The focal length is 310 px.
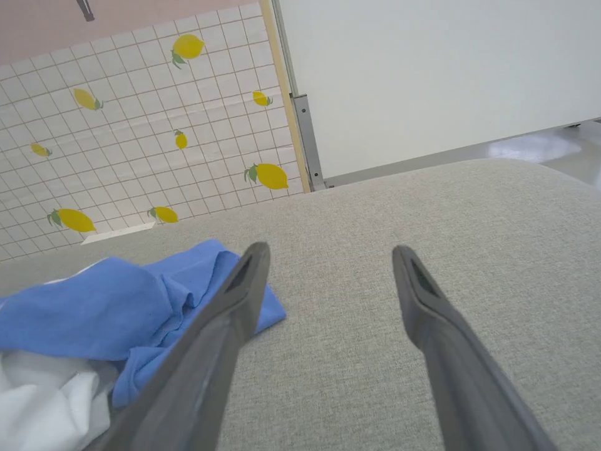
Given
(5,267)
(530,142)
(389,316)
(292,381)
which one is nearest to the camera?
(292,381)

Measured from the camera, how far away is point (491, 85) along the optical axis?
3.200ft

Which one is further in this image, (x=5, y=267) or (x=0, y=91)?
(x=0, y=91)

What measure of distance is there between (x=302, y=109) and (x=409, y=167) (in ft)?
1.478

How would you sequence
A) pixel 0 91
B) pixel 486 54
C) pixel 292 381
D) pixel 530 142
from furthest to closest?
pixel 530 142 → pixel 486 54 → pixel 0 91 → pixel 292 381

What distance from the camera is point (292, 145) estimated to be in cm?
85.3

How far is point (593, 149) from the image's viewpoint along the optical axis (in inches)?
40.76

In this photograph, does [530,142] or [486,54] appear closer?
[486,54]

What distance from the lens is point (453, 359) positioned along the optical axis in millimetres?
65

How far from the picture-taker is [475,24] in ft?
2.890

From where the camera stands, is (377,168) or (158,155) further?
(377,168)

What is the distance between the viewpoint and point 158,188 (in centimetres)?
89.0

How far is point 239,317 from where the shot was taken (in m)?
0.080

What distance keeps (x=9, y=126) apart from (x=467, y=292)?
1048 mm

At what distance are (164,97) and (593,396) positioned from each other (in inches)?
34.87

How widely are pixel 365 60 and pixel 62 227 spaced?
3.365 feet

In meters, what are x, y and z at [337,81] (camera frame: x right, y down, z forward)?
(0.115, -0.444, 0.938)

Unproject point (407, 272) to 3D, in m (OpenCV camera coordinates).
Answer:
(0.032, 0.014, 0.089)

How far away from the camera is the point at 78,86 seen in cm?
74.1

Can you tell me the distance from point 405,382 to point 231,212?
0.303 metres

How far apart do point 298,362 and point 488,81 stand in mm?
1145

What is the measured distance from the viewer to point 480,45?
0.912 meters

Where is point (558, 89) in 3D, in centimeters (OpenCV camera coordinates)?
(90.4, -47.7, 99.7)
